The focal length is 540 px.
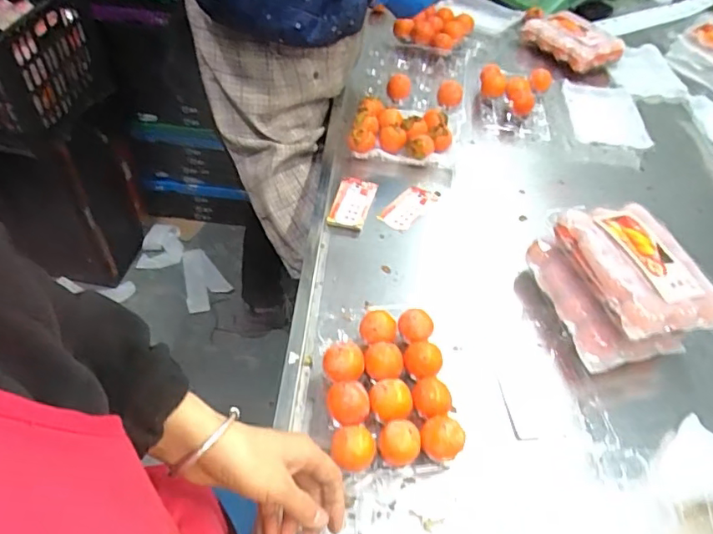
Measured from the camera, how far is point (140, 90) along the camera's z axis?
1461 millimetres

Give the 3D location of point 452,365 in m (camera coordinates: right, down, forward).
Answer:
(0.117, 0.120, 0.652)

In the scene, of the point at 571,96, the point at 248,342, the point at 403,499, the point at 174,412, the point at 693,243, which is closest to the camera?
the point at 174,412

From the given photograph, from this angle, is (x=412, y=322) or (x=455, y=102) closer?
(x=412, y=322)

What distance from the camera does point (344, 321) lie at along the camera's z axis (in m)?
0.653

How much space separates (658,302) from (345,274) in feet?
1.220

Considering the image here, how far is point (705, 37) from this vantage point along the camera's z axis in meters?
1.151

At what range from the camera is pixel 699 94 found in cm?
105.7

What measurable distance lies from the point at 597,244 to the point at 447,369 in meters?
0.233

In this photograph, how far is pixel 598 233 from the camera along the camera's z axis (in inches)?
25.60

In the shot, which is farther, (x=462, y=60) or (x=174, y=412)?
(x=462, y=60)

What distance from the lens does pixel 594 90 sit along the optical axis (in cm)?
105.2

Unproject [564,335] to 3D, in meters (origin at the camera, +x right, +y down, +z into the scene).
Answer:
(0.255, 0.084, 0.657)

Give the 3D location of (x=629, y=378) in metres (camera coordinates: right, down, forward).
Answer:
(0.347, 0.142, 0.684)

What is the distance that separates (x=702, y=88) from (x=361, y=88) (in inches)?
27.04

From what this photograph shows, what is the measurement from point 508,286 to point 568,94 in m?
0.508

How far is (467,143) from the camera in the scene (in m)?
0.929

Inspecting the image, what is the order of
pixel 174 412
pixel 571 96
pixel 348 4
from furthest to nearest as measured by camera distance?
pixel 571 96 → pixel 348 4 → pixel 174 412

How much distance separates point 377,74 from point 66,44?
0.702 m

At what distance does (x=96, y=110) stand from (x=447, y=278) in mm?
1131

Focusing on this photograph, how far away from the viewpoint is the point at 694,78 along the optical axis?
3.635 feet

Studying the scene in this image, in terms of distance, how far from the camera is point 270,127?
863mm

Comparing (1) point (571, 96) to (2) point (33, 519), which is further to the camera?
(1) point (571, 96)
